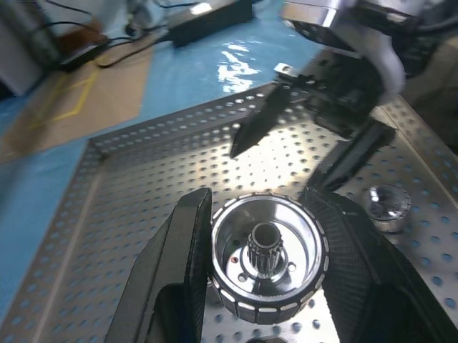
Give me the width of the metal roller at (267, 256), please. [centimetres] About 3.4cm
depth of the metal roller at (267, 256)
[centimetres] About 8.0cm
